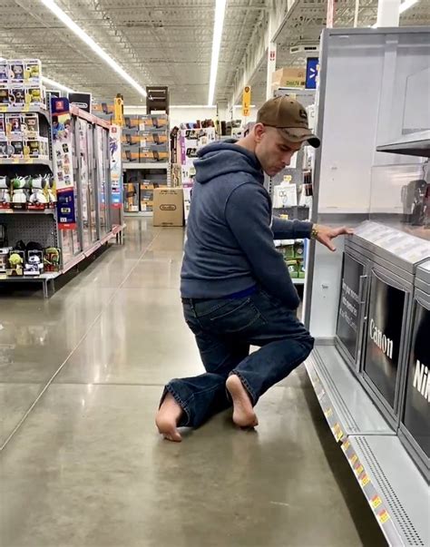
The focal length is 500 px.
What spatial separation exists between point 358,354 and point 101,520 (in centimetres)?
144

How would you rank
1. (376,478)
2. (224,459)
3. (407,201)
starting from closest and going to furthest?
1. (376,478)
2. (224,459)
3. (407,201)

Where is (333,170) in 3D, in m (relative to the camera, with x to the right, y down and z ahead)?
(0.67, -0.58, 2.84)

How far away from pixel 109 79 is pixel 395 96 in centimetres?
2126

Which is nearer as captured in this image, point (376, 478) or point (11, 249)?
point (376, 478)

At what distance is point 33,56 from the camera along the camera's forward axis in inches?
687

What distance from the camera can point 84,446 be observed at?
7.71ft

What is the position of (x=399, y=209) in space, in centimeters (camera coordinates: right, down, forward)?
(100, -35, 273)

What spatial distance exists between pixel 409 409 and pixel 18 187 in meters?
4.17

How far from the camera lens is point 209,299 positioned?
238cm

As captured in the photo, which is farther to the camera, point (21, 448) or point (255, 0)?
point (255, 0)

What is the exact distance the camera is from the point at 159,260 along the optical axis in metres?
6.97

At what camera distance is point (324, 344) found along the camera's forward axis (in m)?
3.05

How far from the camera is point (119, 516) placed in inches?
74.2

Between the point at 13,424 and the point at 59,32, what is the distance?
14.2m

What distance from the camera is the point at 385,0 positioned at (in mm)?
2828

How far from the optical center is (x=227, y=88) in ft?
84.3

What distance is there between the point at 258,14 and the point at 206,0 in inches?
80.7

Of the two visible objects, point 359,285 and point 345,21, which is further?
point 345,21

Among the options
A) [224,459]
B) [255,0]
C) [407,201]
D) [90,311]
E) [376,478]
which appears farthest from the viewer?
[255,0]

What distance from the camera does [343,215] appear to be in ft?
9.57

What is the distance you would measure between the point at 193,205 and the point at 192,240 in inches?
7.0

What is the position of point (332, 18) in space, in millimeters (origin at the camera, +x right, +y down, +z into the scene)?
(862, -1870, 3699)
